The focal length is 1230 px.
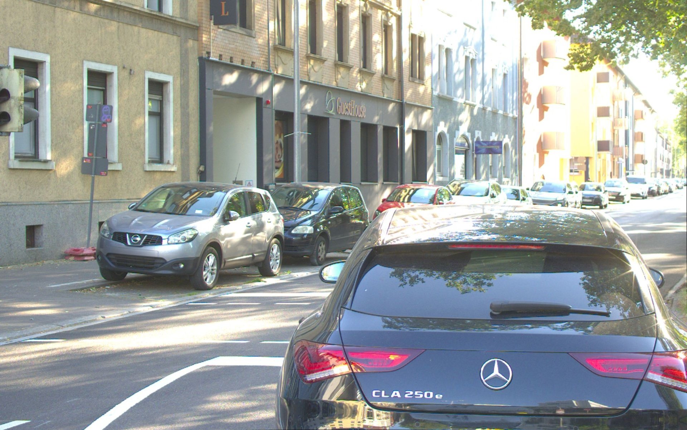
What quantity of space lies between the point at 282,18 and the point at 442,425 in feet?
96.6

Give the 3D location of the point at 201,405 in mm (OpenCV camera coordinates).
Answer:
(-978, 1356, 8604)

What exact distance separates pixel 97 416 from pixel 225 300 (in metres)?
8.95

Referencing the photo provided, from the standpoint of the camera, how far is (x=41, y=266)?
21.6m

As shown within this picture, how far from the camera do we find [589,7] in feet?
152

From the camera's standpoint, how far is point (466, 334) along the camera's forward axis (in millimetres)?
4481

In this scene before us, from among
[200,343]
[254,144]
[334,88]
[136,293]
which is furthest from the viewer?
[334,88]

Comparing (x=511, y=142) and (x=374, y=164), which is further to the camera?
(x=511, y=142)

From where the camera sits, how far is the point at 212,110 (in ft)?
94.5

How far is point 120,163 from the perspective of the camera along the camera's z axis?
2476 centimetres

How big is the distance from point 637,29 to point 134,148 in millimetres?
26528

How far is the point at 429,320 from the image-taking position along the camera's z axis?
4.53 metres

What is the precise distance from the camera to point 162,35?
87.5 feet

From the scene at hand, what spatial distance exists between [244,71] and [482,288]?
25.9 meters

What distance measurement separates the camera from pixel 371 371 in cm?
449

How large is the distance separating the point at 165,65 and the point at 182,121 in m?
1.40

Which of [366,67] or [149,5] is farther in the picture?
[366,67]

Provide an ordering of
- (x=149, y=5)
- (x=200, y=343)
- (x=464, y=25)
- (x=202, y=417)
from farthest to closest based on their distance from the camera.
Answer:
(x=464, y=25), (x=149, y=5), (x=200, y=343), (x=202, y=417)

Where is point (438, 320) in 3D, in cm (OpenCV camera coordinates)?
(36, 40, 455)

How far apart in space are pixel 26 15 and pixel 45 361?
11.8m

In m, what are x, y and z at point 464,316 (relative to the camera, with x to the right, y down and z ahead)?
(0.44, 0.38, 4.39)

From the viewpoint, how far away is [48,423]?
8254mm

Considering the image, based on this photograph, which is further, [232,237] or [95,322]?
[232,237]
